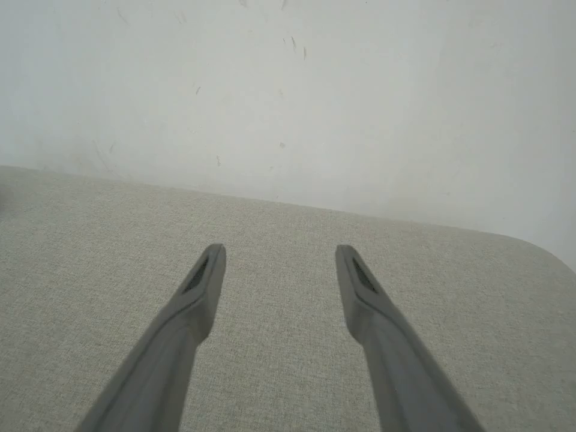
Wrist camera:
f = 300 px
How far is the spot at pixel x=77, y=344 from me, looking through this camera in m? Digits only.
0.220
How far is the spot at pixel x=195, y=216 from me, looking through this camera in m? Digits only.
0.390
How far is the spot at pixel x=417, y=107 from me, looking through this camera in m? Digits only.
0.480
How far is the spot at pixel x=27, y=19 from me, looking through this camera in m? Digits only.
0.481
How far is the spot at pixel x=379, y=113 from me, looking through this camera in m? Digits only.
0.494
